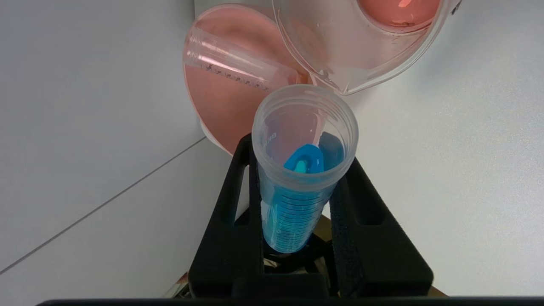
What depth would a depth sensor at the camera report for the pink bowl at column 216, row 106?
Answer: About 11.7 inches.
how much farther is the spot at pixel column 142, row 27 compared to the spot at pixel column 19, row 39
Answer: About 2.9 inches.
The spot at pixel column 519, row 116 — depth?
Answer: About 7.7 inches.
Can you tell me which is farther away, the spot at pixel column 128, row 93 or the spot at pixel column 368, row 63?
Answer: The spot at pixel column 128, row 93.
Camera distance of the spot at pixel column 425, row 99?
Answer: About 9.0 inches.
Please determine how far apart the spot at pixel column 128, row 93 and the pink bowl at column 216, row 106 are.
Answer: About 3.9 inches.
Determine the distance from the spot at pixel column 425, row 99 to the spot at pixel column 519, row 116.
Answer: About 2.5 inches.
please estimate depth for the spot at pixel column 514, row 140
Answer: About 8.1 inches.
